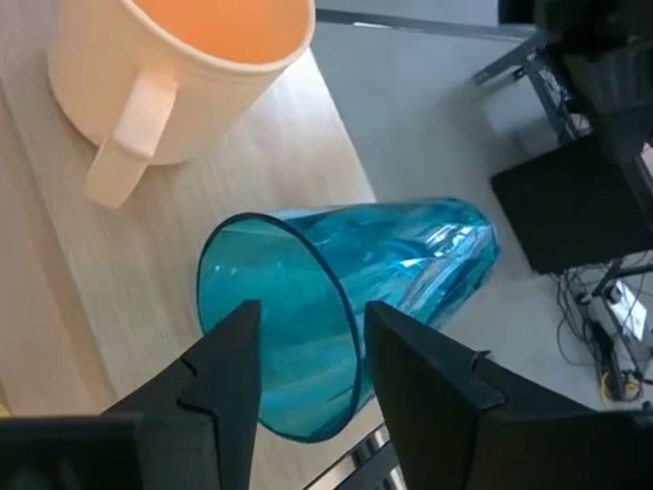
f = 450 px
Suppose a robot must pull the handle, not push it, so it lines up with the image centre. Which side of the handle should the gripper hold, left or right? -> right
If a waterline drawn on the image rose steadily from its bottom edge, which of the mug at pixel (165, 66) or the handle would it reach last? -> the mug
